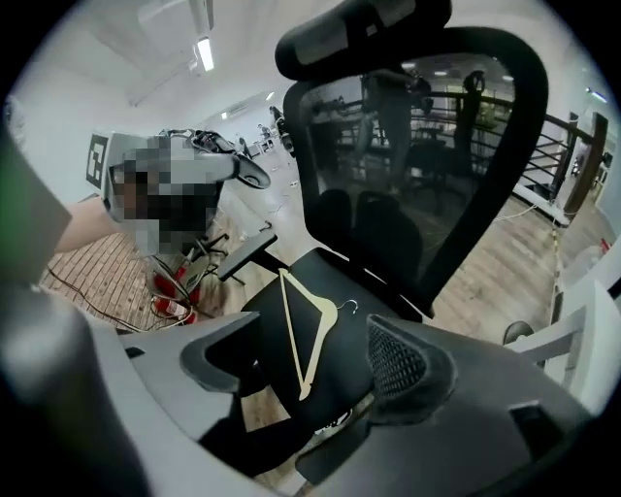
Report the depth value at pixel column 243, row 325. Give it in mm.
65
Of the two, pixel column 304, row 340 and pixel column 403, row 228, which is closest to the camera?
pixel column 403, row 228
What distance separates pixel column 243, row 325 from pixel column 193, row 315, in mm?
1750
